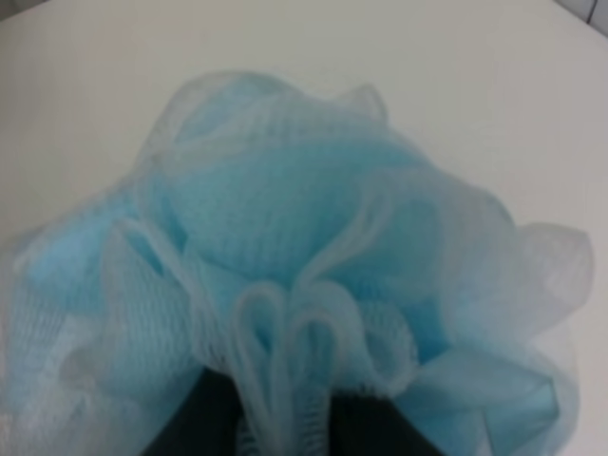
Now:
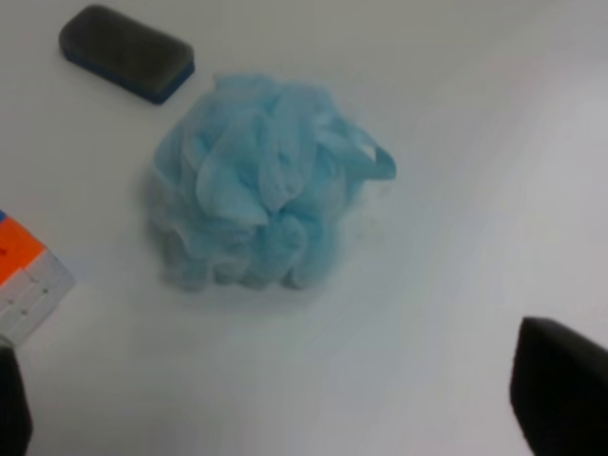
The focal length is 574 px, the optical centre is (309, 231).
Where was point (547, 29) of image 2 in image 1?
[447, 31]
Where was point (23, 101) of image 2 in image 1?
out of view
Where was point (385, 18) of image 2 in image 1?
[290, 29]
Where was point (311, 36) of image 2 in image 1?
[218, 56]
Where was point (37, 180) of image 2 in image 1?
out of view
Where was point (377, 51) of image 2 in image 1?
[285, 68]
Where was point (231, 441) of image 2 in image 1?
out of view
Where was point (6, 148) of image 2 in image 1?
out of view
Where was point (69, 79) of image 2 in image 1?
out of view
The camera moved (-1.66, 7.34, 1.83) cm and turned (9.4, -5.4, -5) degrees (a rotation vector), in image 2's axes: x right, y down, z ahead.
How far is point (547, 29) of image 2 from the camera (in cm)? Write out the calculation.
Match in image 1: (447, 31)
Lens distortion: small
With the camera's turn undone = (447, 31) rotated by (-9.4, 5.4, 5) degrees = (512, 142)
Parallax in y = 142 − 29 = 113 px
Pixels from centre = 142 − 231 = -89 px
Depth = (focal length × move down − pixels from centre × move ahead) / parallax = (574 × 7.34 − (-89) × 1.83) / 113 = (4213.16 − (-162.87)) / 113 = 4376.03 / 113 = 38.7 cm
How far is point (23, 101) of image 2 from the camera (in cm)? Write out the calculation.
Match in image 1: out of view, so can't triangulate
Depth ≈ 34.0 cm
